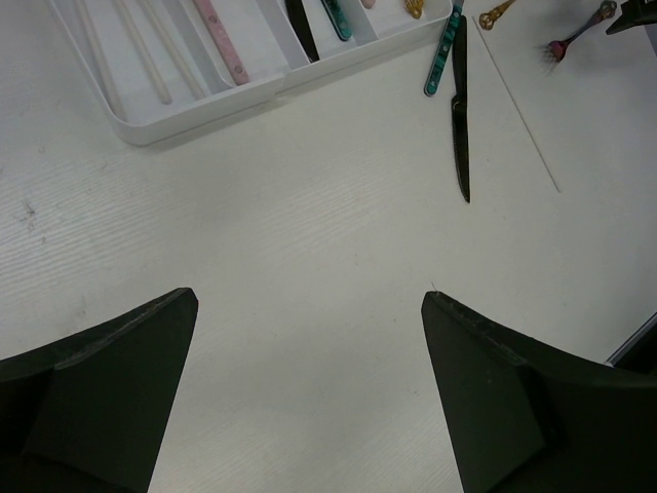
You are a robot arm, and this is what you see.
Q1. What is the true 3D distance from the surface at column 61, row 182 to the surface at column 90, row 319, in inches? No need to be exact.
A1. 4 inches

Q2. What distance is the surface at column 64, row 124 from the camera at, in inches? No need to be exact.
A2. 12 inches

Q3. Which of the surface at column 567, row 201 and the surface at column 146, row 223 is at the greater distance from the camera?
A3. The surface at column 567, row 201

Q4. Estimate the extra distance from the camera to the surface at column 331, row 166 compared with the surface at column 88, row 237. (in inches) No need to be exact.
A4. 3 inches

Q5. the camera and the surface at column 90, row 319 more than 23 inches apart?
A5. No

